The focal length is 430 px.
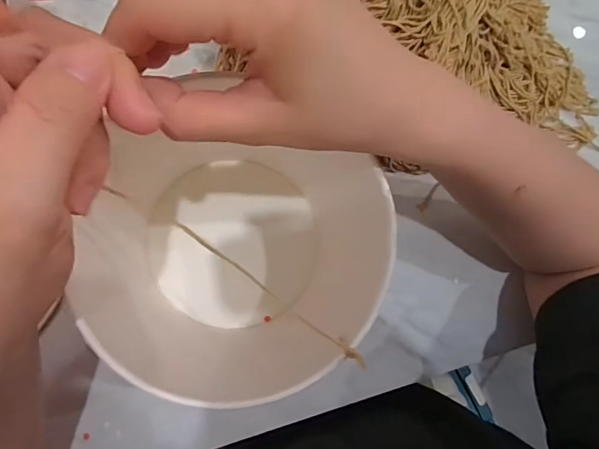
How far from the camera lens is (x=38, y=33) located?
13.8cm

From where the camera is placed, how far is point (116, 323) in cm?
23.6

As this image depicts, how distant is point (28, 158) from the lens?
0.382ft

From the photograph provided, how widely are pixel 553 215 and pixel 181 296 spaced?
0.256 meters

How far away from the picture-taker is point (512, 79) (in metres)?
0.347

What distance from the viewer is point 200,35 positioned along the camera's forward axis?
0.148m

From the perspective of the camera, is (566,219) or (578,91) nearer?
(566,219)

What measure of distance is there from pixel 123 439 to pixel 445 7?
1.255 feet

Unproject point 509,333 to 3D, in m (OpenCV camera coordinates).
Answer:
(0.172, 0.090, 0.349)

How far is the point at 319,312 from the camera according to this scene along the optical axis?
339 mm

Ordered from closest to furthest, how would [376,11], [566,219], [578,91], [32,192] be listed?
[32,192]
[566,219]
[376,11]
[578,91]

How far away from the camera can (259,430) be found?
33.7 cm

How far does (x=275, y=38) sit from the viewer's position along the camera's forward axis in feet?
0.479

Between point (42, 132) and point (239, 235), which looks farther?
point (239, 235)

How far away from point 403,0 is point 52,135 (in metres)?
0.237

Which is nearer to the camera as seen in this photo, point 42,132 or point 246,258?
point 42,132

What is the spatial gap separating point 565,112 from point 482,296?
183 mm

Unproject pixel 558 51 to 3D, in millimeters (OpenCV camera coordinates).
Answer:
(237, -158, 387)

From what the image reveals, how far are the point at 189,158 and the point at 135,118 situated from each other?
0.199 meters

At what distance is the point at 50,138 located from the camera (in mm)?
121

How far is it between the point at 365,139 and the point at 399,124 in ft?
0.051

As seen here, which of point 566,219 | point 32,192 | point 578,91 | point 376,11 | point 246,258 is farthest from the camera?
point 578,91

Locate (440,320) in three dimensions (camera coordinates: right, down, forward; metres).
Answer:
(0.117, 0.080, 0.355)
